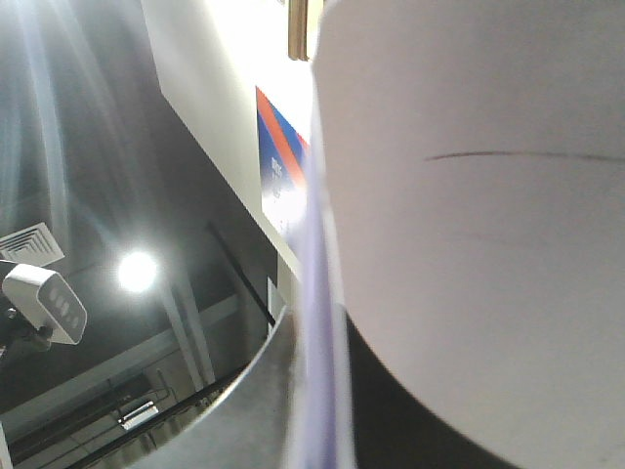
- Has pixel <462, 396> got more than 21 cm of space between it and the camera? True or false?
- false
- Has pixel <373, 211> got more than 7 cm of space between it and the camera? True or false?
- true
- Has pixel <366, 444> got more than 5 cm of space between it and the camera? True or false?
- true
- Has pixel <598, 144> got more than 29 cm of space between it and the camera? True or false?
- false
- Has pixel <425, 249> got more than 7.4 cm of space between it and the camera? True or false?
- true
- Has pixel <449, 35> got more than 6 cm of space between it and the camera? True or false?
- true
